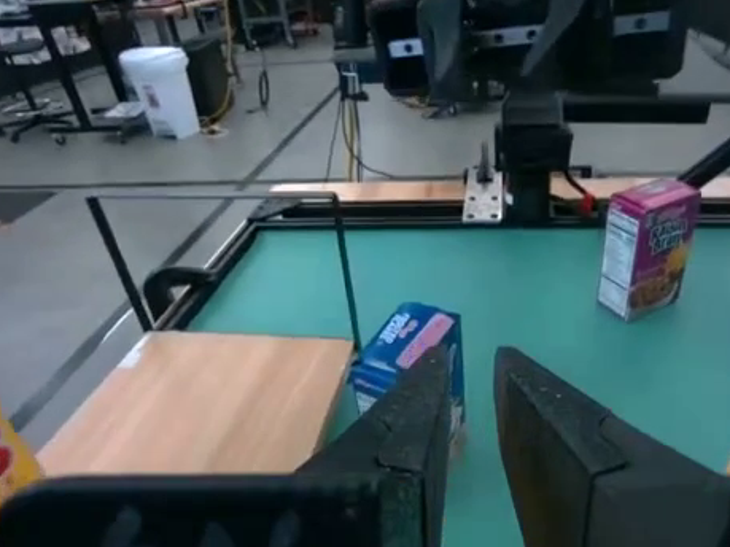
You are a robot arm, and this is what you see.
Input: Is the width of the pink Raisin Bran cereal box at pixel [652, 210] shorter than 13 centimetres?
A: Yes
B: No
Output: A
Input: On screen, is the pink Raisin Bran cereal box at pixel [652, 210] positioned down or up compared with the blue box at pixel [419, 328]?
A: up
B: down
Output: A
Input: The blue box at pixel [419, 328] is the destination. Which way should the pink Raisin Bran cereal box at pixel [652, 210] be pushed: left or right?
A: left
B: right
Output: A
